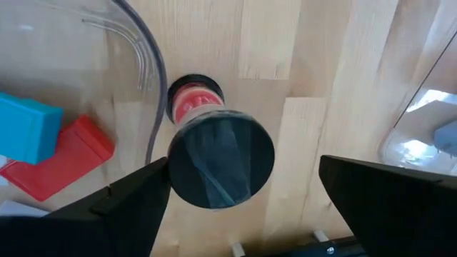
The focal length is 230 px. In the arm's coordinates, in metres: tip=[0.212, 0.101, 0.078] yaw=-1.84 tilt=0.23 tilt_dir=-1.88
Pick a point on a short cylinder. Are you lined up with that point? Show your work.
Short cylinder: at (219, 158)
Where the gripper would land: (250, 168)
Error right in the image ~ -0.017 m
Error up in the image ~ 0.011 m
Image right, in the arm's axes = (cos(yaw), sin(yaw)) = (cos(-1.84), sin(-1.84)) = (-0.266, -0.964)
Image up, in the arm's axes = (-sin(yaw), cos(yaw)) = (0.964, -0.266)
Move = error right * image right + error up * image up = -0.017 * (-0.266, -0.964) + 0.011 * (0.964, -0.266) = (0.015, 0.013) m
Target = tip + move = (0.212, 0.101) + (0.015, 0.013) = (0.227, 0.114) m
Length of the move = sqrt(0.015**2 + 0.013**2) = 0.01985 m
Lined up (within 0.02 m)? 0.01985 < 0.02, so yes
